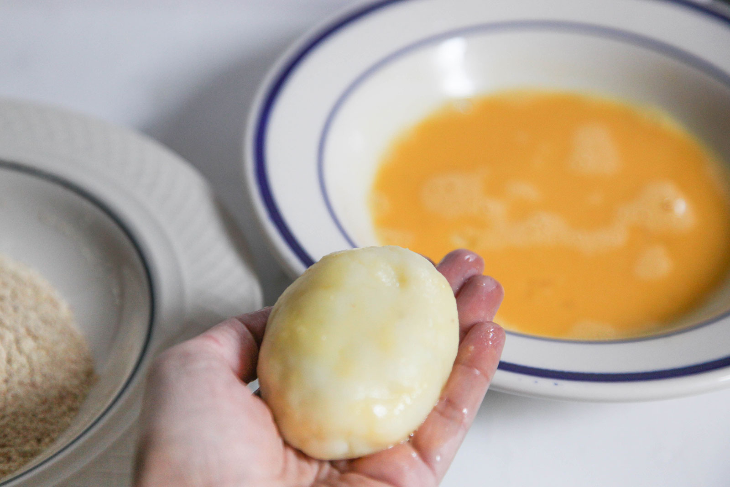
### Jaw opening for the pale yellow dough ball at <358, 352>? No need to be exact. Use a full sentence.
A grasp on the pale yellow dough ball at <358, 352> requires a jaw opening of about 7 centimeters.

